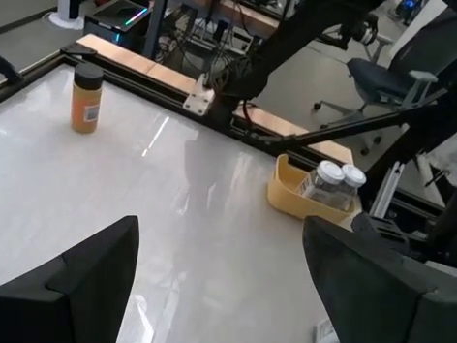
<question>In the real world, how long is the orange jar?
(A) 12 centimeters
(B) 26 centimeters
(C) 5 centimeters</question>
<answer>A</answer>
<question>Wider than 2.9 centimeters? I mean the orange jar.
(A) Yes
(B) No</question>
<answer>A</answer>
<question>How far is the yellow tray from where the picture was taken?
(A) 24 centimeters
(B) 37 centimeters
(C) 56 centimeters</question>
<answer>C</answer>
